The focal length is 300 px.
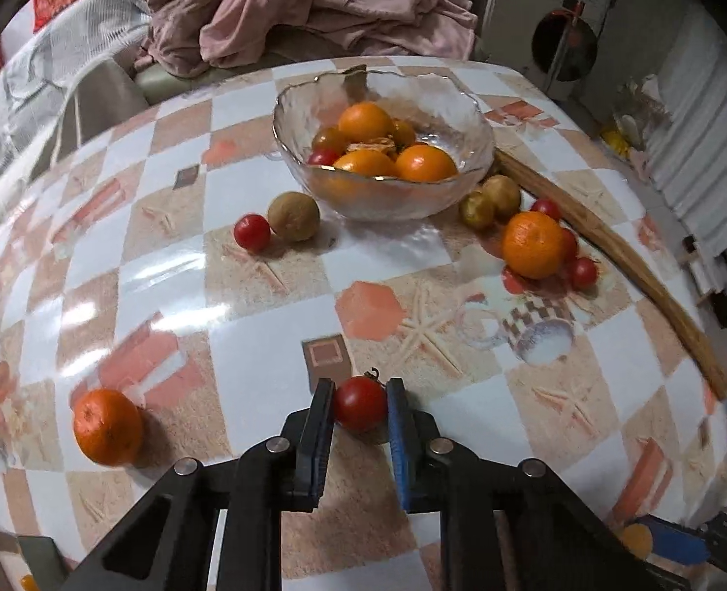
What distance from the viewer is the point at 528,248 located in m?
0.137

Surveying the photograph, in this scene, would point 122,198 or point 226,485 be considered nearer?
point 226,485

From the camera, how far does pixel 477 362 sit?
0.134 meters

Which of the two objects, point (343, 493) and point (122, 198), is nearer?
point (343, 493)

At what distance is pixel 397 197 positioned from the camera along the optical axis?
0.427 ft

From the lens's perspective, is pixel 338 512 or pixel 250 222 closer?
pixel 338 512

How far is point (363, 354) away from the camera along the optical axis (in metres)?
0.134

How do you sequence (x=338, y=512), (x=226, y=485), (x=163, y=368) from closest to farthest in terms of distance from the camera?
(x=226, y=485) < (x=338, y=512) < (x=163, y=368)

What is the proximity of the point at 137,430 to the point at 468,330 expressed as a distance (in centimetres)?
16.5

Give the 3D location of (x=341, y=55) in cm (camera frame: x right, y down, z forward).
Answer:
(-4.7, -53.8, 52.3)

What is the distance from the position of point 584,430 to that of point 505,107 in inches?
11.64

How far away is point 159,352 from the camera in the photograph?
12.9cm

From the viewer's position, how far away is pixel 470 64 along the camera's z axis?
29.0 centimetres

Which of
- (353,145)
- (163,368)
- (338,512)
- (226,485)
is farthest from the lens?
(353,145)

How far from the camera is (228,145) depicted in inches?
8.01

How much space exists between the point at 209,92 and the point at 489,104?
28.9 cm

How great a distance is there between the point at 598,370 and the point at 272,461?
0.171 metres

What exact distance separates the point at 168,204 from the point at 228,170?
50 millimetres

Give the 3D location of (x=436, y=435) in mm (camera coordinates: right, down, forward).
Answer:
(23, 43, 84)

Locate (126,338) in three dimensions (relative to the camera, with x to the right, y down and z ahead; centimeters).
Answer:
(-13.3, 2.2, 13.1)

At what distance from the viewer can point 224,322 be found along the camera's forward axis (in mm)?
139

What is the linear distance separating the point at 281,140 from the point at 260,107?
0.449ft

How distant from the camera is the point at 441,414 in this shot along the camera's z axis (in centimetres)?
12.3
